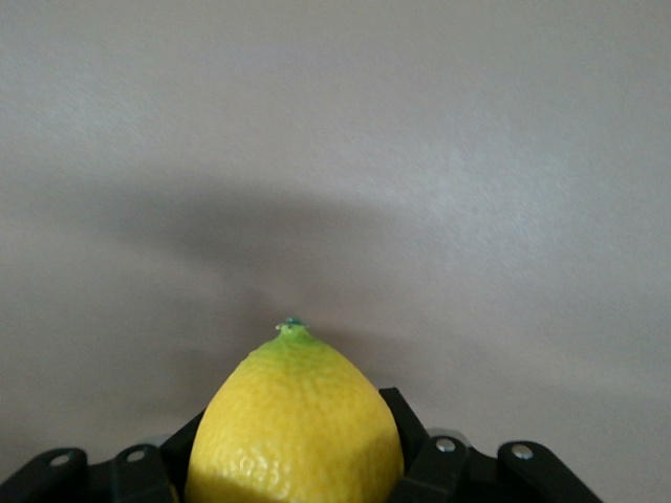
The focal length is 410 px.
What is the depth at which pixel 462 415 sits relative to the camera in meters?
0.210

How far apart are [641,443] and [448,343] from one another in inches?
4.40

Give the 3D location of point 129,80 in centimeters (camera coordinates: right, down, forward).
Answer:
(-10.5, -8.7, 20.2)

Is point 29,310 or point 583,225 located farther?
point 29,310

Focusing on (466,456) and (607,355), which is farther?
(607,355)

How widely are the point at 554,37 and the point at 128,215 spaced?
0.227 metres

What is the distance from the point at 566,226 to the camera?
0.646ft

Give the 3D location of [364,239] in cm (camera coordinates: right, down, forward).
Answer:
(1.3, -0.7, 20.4)

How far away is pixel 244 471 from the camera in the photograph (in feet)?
0.313

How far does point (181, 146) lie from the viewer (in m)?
0.204

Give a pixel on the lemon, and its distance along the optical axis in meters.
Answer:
(297, 432), 0.099 meters

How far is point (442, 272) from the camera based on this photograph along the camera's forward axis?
20.3cm

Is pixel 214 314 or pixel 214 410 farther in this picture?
pixel 214 314

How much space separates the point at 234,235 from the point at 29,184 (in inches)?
4.42

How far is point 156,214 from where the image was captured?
0.209 m

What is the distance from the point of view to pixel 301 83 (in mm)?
197

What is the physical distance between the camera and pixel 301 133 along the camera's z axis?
7.87 inches

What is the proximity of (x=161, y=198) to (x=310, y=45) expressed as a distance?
107 mm
